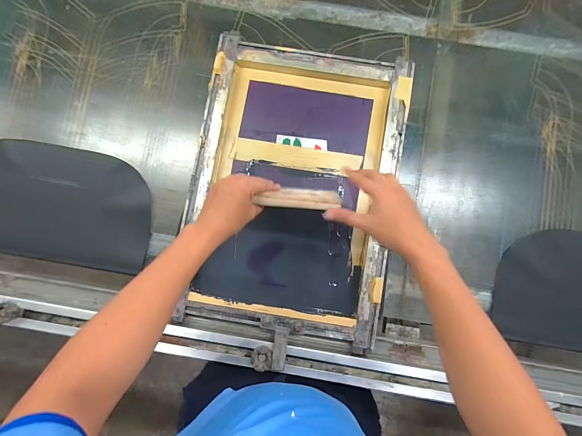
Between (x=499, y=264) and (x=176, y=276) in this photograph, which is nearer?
(x=176, y=276)

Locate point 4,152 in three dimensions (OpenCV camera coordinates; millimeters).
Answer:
(-569, -131, 587)

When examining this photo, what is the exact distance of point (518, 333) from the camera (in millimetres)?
567

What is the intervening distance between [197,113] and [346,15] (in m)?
0.375

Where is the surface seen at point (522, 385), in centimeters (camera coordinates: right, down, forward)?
(23.7, 17.1, 30.2)

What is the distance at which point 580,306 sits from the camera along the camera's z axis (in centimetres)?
56.6

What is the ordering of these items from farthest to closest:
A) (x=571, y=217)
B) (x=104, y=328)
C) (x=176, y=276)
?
(x=571, y=217)
(x=176, y=276)
(x=104, y=328)

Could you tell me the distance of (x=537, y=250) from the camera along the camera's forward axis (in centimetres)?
57.2

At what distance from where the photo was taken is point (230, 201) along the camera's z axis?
423 millimetres

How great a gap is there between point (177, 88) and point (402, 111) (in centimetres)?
45.9

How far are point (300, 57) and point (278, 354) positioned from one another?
0.569 metres

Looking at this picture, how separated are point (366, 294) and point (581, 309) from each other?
414 millimetres

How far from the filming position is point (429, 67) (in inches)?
23.91

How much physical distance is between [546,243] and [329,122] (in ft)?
1.583

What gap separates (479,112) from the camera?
2.000 ft

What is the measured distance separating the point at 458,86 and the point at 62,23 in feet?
2.743

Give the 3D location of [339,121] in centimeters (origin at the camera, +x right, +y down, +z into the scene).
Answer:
(9.8, -19.8, 60.4)

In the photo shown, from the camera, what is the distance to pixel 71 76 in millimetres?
606

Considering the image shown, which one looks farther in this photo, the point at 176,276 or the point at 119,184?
the point at 119,184

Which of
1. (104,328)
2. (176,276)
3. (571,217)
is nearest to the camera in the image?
(104,328)

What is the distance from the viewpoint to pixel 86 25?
2.008ft

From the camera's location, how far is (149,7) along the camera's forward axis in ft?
2.024

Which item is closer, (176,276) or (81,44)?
(176,276)
